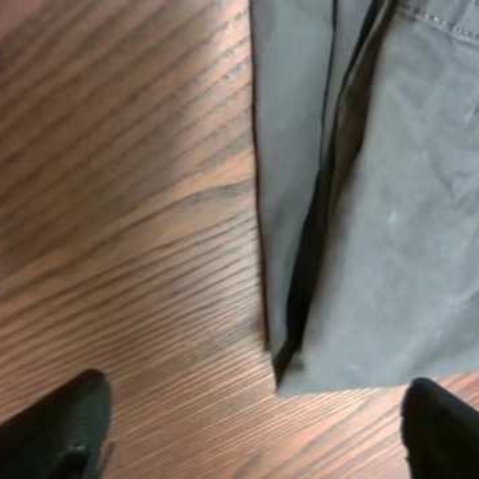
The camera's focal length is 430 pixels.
With respect to the fingers, the grey-olive shorts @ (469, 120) are located on the right.
Viewed through the wrist-mounted camera, the grey-olive shorts are displaced vertically from the gripper's boresight by 3.9 centimetres up.
The z-distance from the camera to the grey-olive shorts is 17.6 centimetres.
